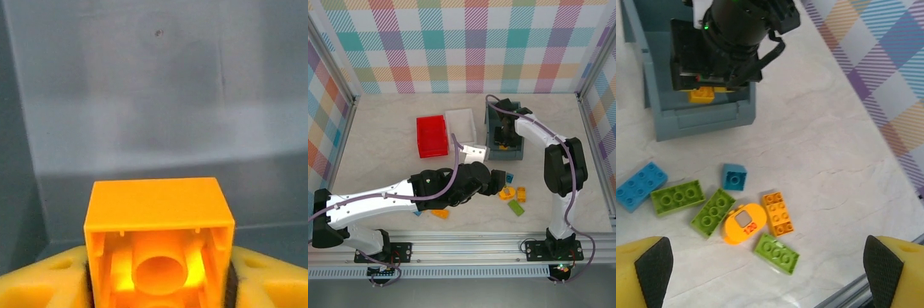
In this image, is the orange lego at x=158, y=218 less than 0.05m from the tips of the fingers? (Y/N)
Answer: Y
